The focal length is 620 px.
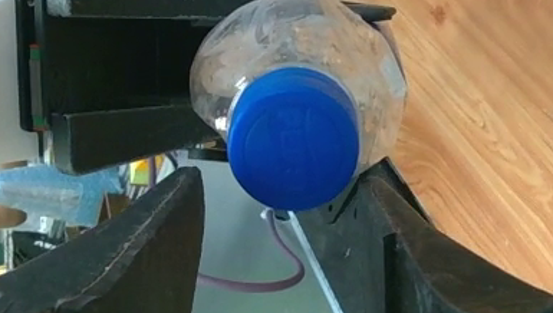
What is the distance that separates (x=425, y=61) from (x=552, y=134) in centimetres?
13.0

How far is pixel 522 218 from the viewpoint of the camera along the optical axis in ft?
1.25

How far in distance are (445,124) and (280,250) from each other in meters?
0.24

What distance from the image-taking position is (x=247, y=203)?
69.7 cm

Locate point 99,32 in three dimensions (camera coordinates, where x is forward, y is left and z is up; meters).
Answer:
(0.217, 0.062, 0.044)

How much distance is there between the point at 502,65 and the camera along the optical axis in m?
0.40

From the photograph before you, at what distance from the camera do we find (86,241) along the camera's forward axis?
0.10 m

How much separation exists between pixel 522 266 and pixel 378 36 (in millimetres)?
245

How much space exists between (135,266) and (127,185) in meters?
1.05

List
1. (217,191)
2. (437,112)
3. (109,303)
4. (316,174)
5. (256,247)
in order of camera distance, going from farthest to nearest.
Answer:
(217,191)
(256,247)
(437,112)
(316,174)
(109,303)

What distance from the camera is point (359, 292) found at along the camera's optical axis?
0.51 meters

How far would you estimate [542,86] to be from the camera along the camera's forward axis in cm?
37.3

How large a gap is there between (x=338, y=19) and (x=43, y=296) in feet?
0.42

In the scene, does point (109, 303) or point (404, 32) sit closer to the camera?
point (109, 303)

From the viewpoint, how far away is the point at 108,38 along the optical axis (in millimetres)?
219

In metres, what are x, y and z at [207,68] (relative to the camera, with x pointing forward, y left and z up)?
(0.192, 0.021, 0.028)

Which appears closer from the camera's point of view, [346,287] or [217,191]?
[346,287]

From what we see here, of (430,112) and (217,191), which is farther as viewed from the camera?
(217,191)

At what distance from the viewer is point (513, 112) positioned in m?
0.39

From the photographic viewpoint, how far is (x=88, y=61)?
0.22 meters

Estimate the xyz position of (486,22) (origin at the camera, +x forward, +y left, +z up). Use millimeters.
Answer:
(418, -146, 94)

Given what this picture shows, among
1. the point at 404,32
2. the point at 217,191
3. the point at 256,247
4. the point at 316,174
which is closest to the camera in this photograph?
the point at 316,174
